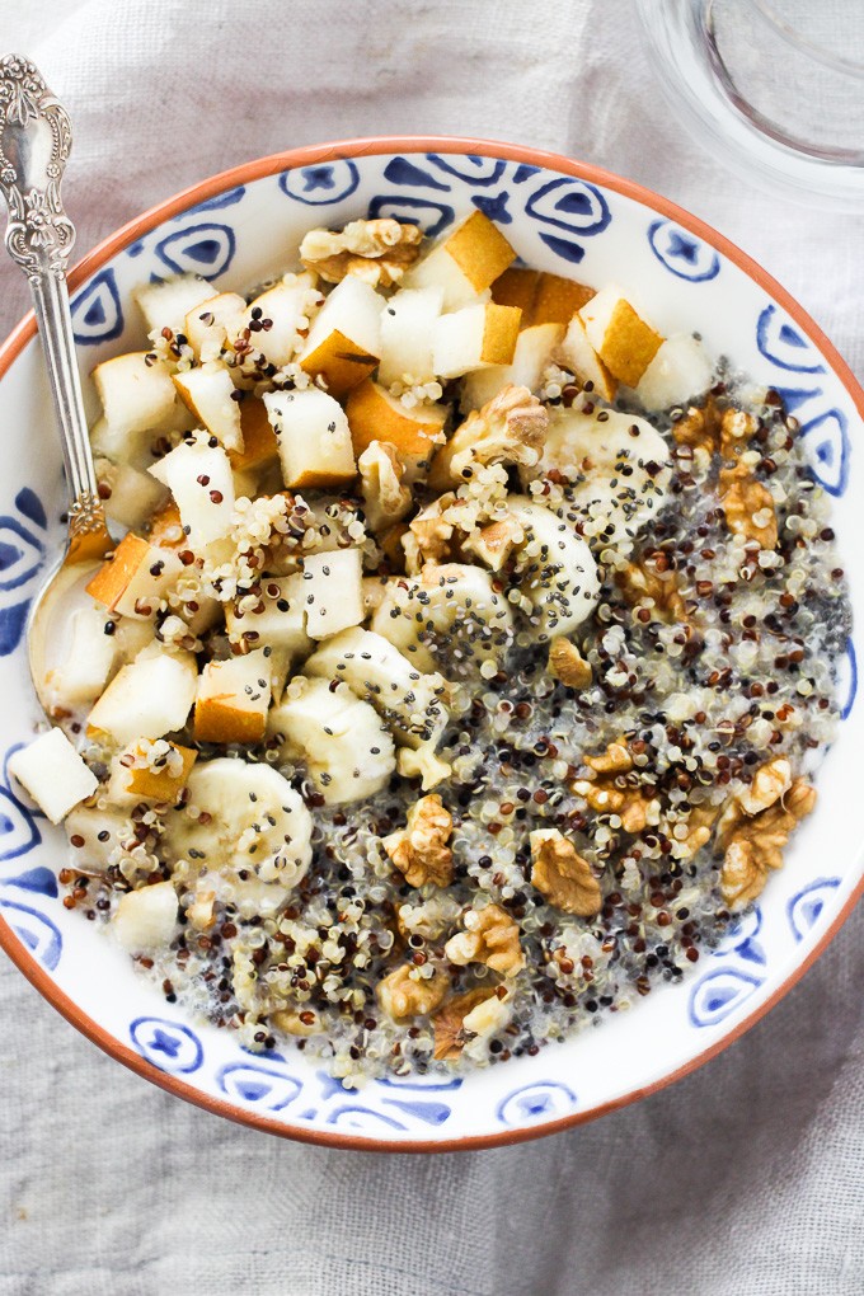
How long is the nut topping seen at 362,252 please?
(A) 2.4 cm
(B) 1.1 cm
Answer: A
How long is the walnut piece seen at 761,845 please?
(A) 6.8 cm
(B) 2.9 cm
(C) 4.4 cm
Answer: B
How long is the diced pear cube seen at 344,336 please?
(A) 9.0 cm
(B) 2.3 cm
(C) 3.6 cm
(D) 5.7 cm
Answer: B
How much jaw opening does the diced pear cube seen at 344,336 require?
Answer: 1.4 cm
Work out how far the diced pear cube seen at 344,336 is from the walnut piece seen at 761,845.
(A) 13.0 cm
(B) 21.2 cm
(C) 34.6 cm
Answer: A
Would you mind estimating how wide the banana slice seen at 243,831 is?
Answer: 3.0 cm
